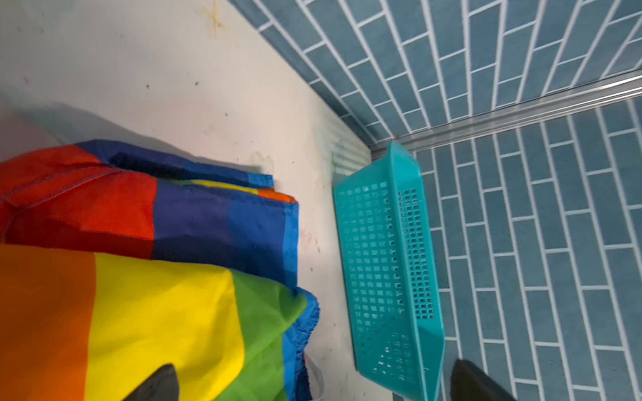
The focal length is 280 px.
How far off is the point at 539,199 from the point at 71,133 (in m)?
0.703

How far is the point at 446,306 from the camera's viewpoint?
603 mm

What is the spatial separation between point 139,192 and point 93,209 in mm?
23

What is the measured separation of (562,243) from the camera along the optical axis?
53.5cm

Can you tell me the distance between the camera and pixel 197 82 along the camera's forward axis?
0.238 meters

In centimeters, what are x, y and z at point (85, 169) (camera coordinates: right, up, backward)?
(-11.5, 1.4, -13.3)

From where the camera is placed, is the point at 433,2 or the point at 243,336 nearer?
the point at 243,336

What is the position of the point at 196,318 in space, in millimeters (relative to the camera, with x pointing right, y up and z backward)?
(-68, -60, -147)

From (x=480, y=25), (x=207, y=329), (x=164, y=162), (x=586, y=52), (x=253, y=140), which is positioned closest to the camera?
(x=207, y=329)

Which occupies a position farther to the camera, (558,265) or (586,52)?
(558,265)

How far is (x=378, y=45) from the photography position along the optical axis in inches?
15.64

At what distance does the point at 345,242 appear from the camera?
0.431m

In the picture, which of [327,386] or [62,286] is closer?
[62,286]

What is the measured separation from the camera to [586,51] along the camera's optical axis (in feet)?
1.444

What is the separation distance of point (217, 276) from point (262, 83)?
22.9 cm

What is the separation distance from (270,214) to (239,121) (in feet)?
0.315

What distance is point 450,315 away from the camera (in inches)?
23.53

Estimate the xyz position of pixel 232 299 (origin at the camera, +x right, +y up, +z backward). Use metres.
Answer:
(-0.055, -0.057, -0.168)

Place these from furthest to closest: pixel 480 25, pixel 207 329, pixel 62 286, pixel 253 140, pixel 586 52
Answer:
pixel 586 52
pixel 480 25
pixel 253 140
pixel 207 329
pixel 62 286

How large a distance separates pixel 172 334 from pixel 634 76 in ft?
2.513

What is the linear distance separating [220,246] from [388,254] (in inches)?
9.69

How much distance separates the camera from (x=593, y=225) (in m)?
0.520

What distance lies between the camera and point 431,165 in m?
0.658
